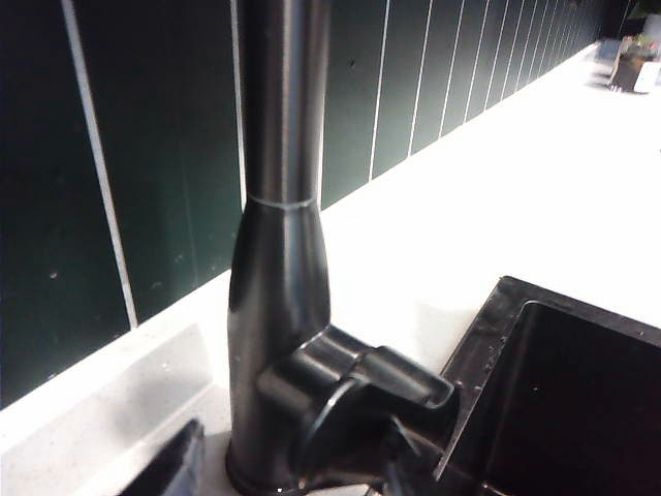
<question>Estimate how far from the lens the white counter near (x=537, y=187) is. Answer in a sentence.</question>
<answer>The depth of the white counter near (x=537, y=187) is 22.4 inches.</answer>
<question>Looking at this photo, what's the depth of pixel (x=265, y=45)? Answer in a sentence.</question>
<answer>Relative to the camera, pixel (x=265, y=45) sits at a depth of 5.1 inches.</answer>
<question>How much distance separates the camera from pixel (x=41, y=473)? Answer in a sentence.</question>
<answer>From the viewpoint of this photo, pixel (x=41, y=473) is 7.5 inches away.</answer>
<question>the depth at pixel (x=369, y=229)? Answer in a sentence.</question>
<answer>Pixel (x=369, y=229) appears at a camera distance of 15.9 inches.</answer>
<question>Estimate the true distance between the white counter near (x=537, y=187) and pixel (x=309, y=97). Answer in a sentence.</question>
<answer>Measured in 3D, the distance from the white counter near (x=537, y=187) to pixel (x=309, y=97) is 19.6 inches.</answer>
